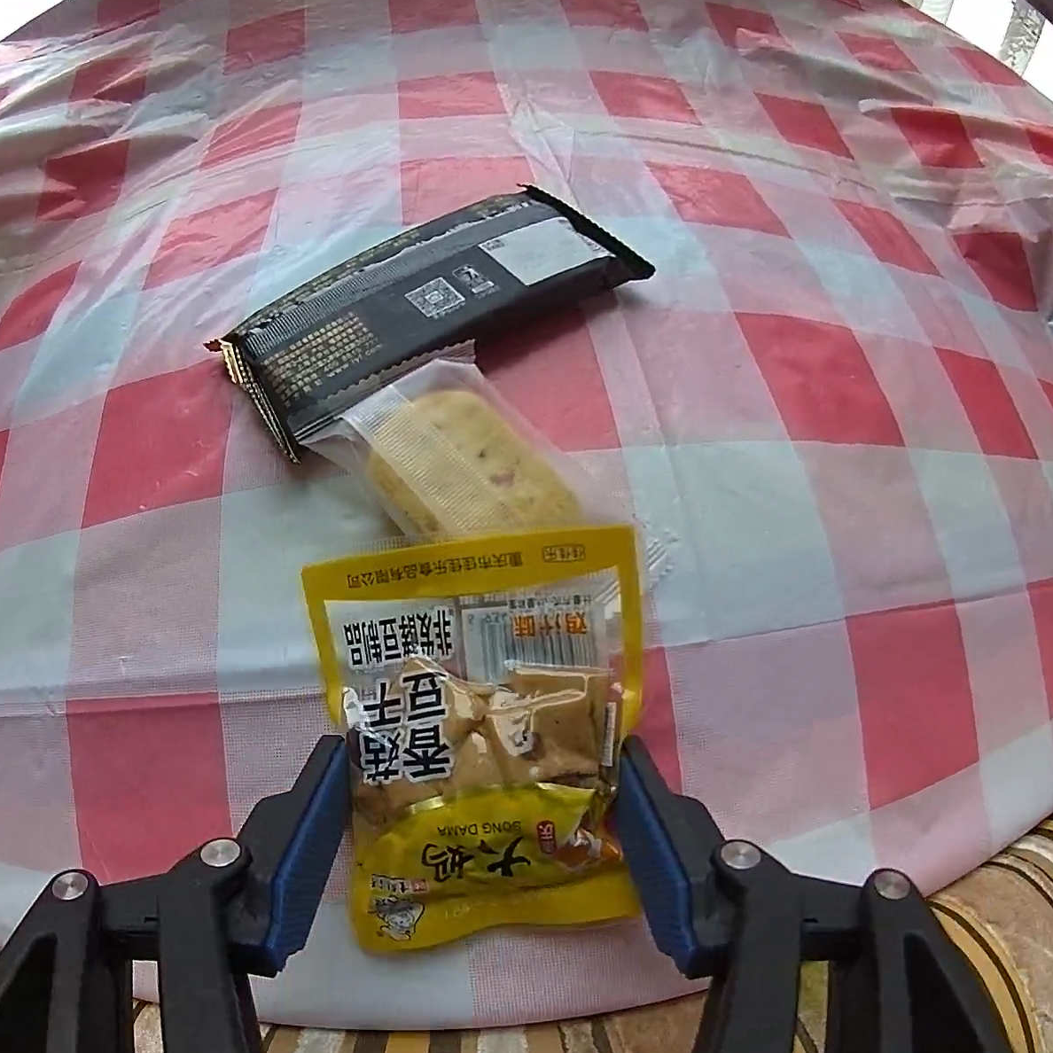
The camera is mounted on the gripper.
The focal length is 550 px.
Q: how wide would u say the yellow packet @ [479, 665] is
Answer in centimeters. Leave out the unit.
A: 6.0
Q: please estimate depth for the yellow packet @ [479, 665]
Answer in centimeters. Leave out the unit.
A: 11.1
